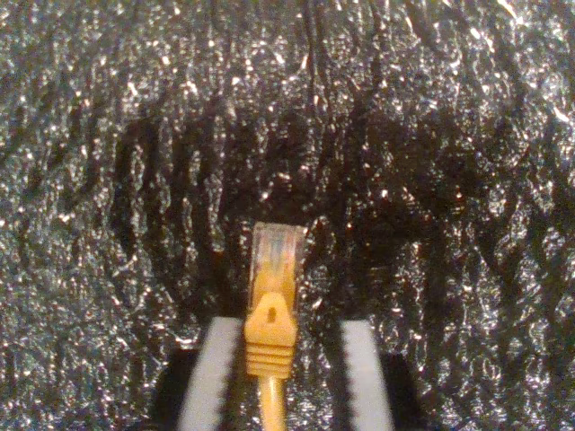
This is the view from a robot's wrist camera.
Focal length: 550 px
please estimate depth for the point at [318, 298]
In inches, please.
5.5 inches
Compute the depth of the point at [451, 235] in camera coordinates. In inches, please.
5.3 inches
How far is the point at [183, 51] from where the picture was taken? In inches, please.
4.7 inches
what depth is the point at [340, 85] at
In inches, please.
4.8 inches
what is distance of the point at [339, 316] to the camera
In inches, please.
5.5 inches
How much distance separates the camera from the point at [345, 245]? In inches, please.
5.3 inches
Camera-to-point at [74, 336] range? In inches, please.
5.5 inches
